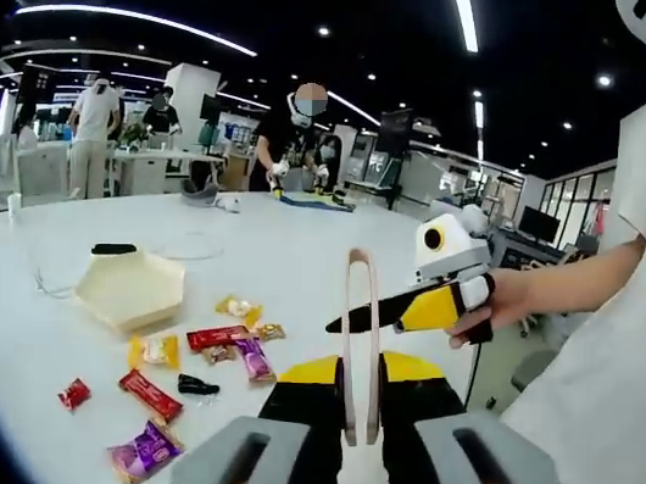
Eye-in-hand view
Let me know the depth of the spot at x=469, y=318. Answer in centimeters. The estimated depth of the spot at x=469, y=318 from the camera is 23.5 centimeters.
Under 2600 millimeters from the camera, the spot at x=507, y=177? no
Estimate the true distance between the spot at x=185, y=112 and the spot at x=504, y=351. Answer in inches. The Euclidean distance from the spot at x=185, y=112 to the spot at x=504, y=351 measures 247.2 inches.
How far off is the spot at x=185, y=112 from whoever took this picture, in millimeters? The spot at x=185, y=112 is at a depth of 4364 millimeters.
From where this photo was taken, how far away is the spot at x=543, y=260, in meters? The spot at x=543, y=260 lies at roughly 2.079 meters from the camera.
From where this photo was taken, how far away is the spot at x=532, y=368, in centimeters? From the lens, the spot at x=532, y=368 is about 82.5 centimeters away.
